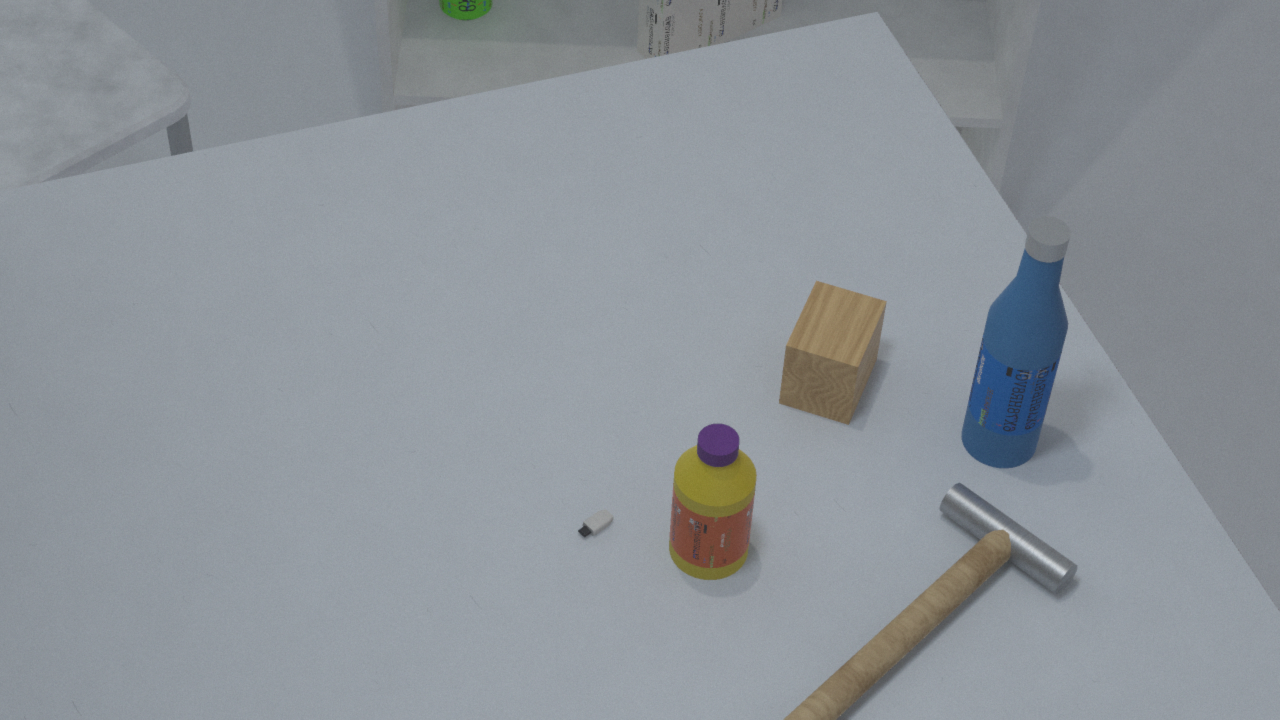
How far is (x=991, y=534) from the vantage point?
1615 millimetres

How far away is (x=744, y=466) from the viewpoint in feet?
5.082

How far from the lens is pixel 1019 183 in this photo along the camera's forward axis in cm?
325.1

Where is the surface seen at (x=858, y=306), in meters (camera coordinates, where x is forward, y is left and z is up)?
(1.708, -0.173, 0.042)

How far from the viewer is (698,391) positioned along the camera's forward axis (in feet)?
5.687

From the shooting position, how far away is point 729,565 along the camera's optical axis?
1599 millimetres

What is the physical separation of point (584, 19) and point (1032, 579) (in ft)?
5.010

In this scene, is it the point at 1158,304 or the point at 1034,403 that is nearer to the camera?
the point at 1034,403

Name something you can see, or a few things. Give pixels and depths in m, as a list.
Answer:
- bottle [1019, 354]: 1.593 m

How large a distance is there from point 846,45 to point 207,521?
0.782 meters

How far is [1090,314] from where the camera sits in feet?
10.074

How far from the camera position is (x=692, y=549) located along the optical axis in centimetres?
158.5

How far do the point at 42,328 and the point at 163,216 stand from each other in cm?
15.5

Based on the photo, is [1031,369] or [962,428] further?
[962,428]

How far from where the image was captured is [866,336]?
5.531 ft

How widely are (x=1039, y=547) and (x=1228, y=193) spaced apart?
179.2 centimetres

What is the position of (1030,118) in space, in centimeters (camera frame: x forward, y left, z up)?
(335.2, -60.8, 37.6)

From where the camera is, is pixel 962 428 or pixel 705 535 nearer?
pixel 705 535
